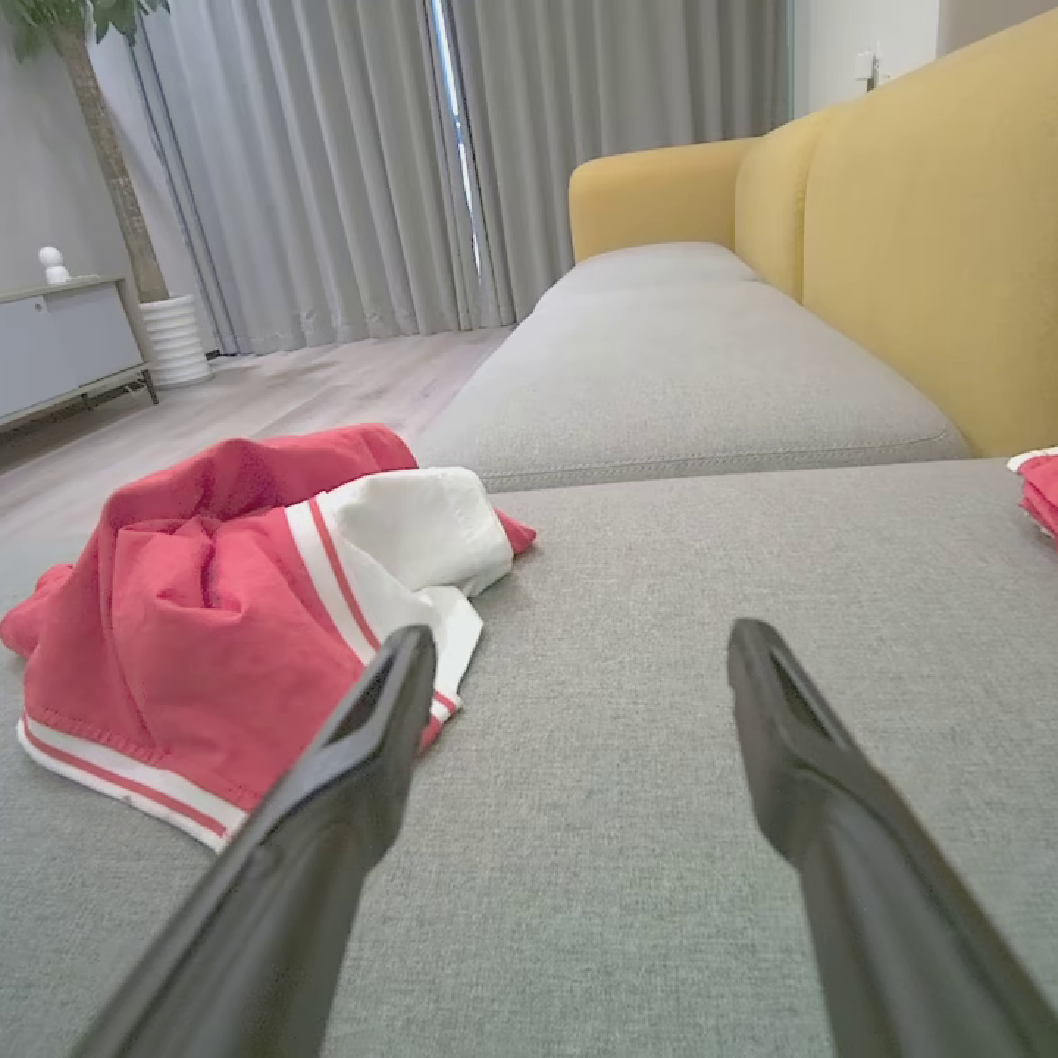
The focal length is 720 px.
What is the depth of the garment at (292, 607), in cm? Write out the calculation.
True span ≈ 20.4 cm
Edge pixels: (23, 743), (491, 507)
Span in the image = √((491 - 23)² + (743 - 507)²) = 524 px
Depth = focal length · true span / span in the image = 720 · 20.4 / 524 = 28.0 cm
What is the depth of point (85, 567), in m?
0.26
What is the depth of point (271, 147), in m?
3.38
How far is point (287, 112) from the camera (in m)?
3.30
